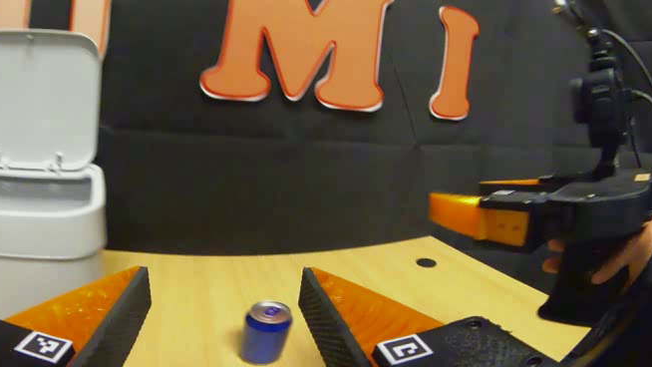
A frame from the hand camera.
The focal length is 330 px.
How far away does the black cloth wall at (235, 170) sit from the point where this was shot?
22.6 inches
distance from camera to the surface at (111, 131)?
17.4 inches
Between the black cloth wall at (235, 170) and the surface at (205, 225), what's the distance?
6.0 inches
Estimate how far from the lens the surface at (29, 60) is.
9.9 inches
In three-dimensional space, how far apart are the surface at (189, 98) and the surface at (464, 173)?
29.7 inches
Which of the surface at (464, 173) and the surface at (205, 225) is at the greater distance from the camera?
The surface at (464, 173)
